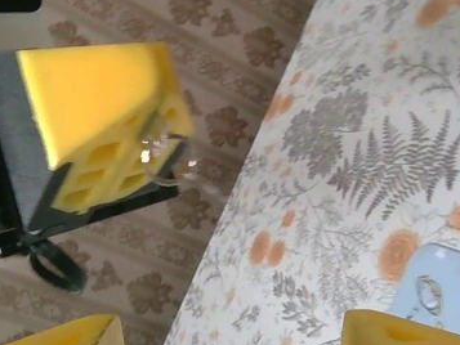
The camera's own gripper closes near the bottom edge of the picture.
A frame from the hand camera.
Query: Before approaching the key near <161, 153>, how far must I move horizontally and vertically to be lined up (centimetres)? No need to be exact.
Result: 2 centimeters to the left, 0 centimeters up
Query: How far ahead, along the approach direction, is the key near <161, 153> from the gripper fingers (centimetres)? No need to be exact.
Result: 7 centimeters
